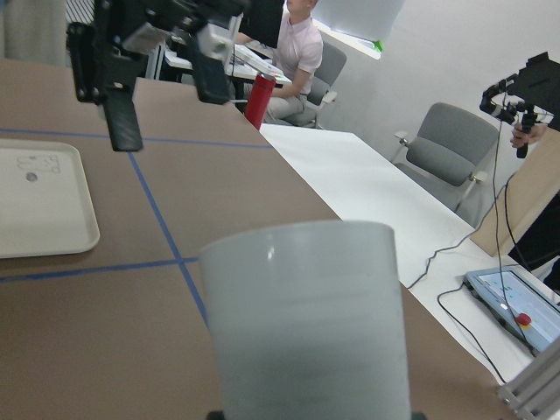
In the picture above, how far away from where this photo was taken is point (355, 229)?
0.401 feet

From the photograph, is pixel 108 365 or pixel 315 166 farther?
pixel 315 166

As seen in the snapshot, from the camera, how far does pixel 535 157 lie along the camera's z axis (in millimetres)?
1126

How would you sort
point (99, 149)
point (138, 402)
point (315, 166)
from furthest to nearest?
point (315, 166) → point (99, 149) → point (138, 402)

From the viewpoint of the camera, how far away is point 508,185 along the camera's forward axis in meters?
1.19

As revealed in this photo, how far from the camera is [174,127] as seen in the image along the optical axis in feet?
3.35

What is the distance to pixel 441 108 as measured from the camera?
2547 millimetres

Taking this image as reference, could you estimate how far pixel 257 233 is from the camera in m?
0.12

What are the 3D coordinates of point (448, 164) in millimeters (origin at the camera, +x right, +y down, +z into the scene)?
(1029, -274, 2488)

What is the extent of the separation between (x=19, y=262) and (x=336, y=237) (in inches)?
21.61

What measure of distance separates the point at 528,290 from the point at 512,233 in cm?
19.1

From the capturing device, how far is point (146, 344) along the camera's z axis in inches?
19.37

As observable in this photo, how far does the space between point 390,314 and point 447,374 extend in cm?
58.0

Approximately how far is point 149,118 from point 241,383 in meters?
0.99

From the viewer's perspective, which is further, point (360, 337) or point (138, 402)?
point (138, 402)

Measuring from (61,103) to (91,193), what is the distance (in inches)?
14.40

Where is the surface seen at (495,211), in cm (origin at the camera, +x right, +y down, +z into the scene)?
(64.7, 0.8, 121.8)

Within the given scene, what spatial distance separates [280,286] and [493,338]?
95.8 centimetres

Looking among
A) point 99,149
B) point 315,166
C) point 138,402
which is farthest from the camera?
point 315,166

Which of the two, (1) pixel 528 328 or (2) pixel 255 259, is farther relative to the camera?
(1) pixel 528 328

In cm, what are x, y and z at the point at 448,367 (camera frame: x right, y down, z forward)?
(26.0, 24.6, 62.8)

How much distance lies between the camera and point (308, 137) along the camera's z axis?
5.188 ft

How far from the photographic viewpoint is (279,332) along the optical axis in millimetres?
114
